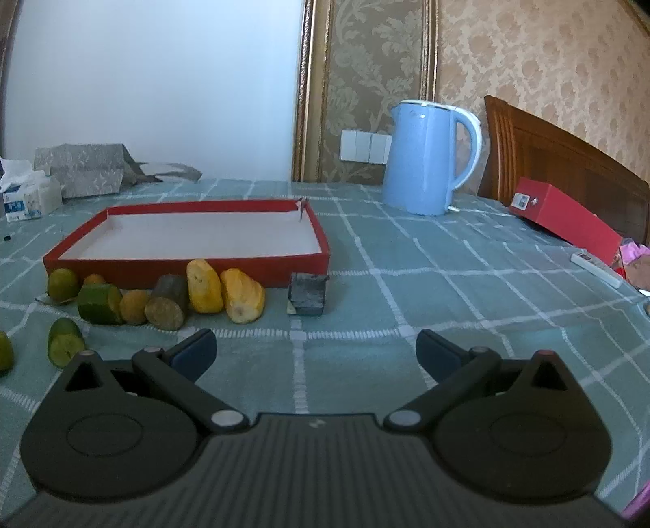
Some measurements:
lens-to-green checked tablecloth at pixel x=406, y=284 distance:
0.313 m
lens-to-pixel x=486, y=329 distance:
0.244 m
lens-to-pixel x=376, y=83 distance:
0.747 m
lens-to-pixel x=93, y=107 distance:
0.709 m
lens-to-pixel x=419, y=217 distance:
0.558 m
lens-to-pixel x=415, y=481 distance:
0.038 m
